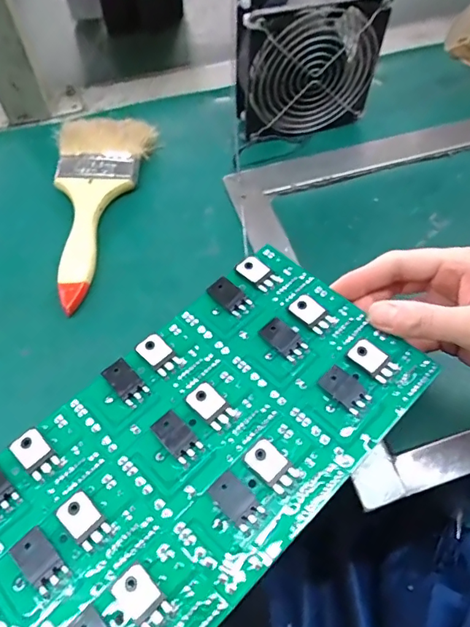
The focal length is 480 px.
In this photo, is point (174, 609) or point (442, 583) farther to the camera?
point (442, 583)

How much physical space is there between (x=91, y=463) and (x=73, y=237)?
8.22 inches

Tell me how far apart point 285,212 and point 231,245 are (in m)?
0.058

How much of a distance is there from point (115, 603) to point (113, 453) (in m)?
0.067

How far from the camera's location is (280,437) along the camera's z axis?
0.246 m

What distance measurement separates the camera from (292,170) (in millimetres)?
436

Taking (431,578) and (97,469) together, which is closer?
(97,469)

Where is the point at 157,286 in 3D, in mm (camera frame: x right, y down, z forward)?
(-62, -21, 384)

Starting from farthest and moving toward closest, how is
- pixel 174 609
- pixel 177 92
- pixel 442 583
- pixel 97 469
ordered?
pixel 177 92 → pixel 442 583 → pixel 97 469 → pixel 174 609

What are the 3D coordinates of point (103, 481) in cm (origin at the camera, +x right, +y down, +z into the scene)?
(-6.5, 8.3, 23.7)

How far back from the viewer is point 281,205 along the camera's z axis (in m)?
0.420

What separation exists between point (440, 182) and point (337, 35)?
15.7 cm

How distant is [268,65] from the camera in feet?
1.286

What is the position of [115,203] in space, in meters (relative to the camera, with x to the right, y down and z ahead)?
(-0.106, -0.097, 0.423)

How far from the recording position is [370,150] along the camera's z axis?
45.0 cm

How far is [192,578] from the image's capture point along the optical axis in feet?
0.697

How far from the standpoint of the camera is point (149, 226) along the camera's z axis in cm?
41.7

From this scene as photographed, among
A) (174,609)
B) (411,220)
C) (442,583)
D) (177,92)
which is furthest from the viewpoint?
(177,92)

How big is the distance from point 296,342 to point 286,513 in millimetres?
91

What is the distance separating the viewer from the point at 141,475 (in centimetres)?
23.8

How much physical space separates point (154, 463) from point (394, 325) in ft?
0.488

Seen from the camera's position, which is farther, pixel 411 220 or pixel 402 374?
pixel 411 220

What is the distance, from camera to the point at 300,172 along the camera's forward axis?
0.438m
